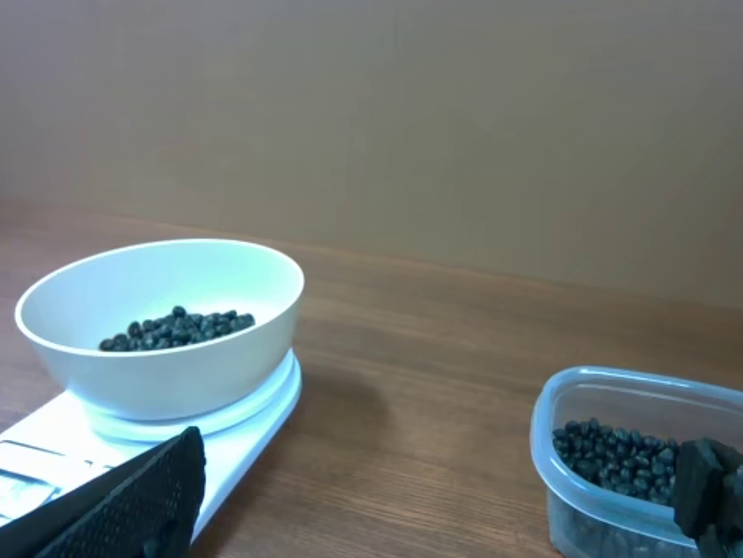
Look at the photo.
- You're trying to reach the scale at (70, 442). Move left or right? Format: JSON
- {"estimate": "left"}
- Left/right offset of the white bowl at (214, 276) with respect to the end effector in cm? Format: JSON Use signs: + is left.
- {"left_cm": 19.3}
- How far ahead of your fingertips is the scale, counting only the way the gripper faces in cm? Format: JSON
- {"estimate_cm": 16.3}
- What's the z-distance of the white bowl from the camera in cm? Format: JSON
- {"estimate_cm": 40.7}
